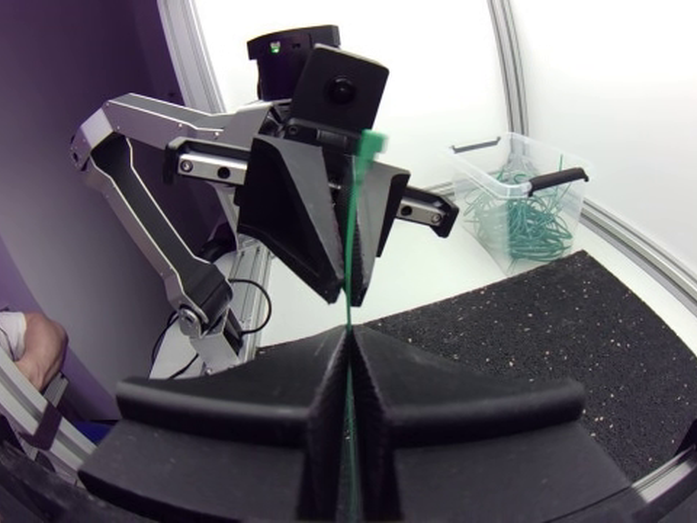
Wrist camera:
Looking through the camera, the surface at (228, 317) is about 45.2 centimeters away.
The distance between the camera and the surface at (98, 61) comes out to 130.2 centimeters.
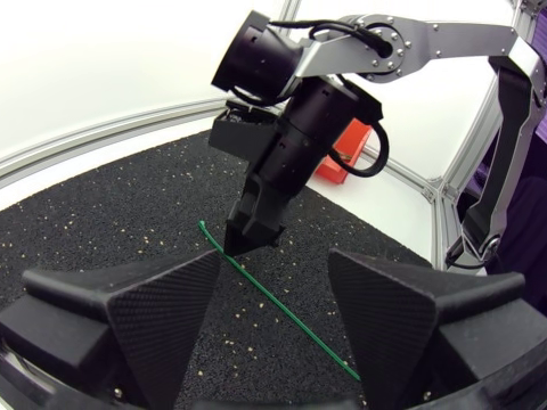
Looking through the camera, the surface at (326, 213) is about 47.3 centimeters away.
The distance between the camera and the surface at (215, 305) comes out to 27.1 centimeters.
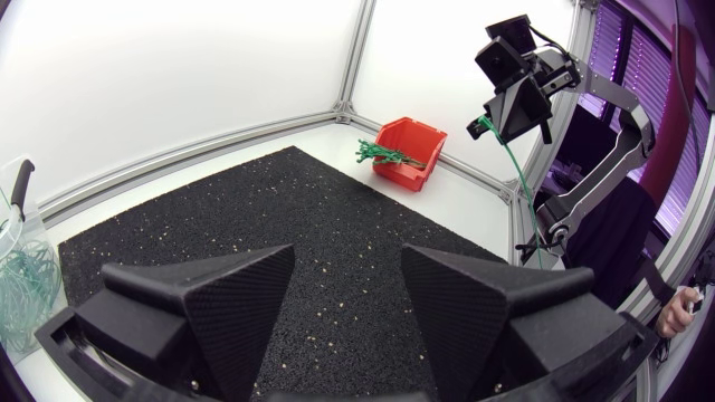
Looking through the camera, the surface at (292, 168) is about 55.7 centimeters away.
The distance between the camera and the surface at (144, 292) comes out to 3.8 centimeters.
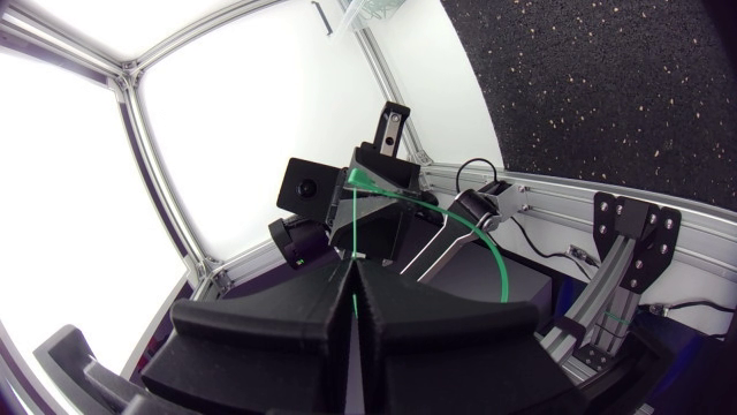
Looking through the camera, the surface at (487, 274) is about 158.0 centimeters away.
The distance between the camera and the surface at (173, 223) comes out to 62.9 centimeters.
